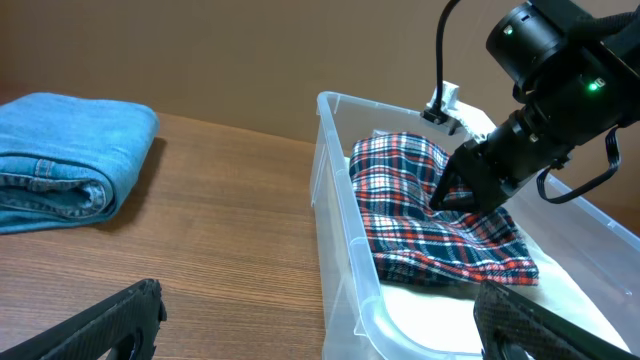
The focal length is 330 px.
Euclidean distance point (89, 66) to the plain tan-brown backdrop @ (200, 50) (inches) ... 7.4
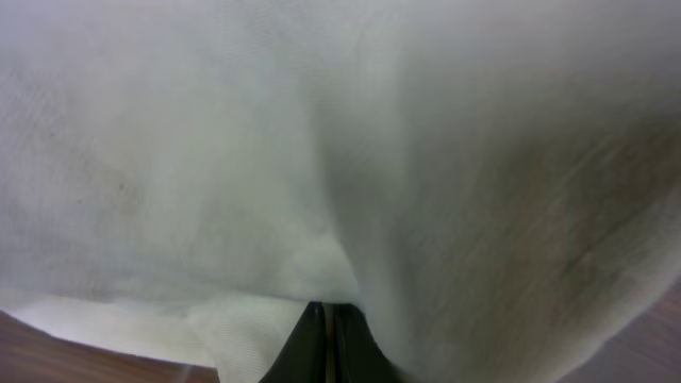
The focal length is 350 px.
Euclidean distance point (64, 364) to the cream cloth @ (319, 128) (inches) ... 4.8
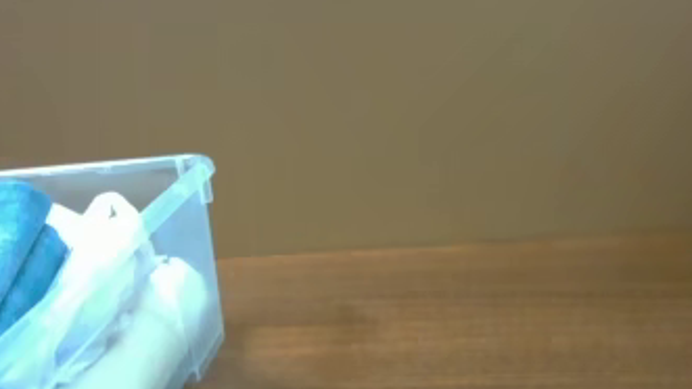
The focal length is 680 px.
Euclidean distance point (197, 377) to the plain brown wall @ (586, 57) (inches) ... 15.4
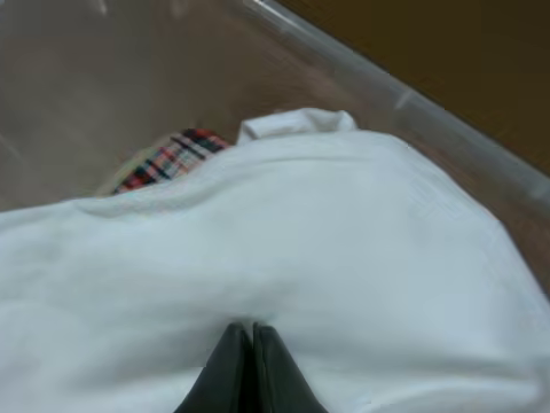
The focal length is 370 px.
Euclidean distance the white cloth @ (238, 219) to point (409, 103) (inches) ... 2.8
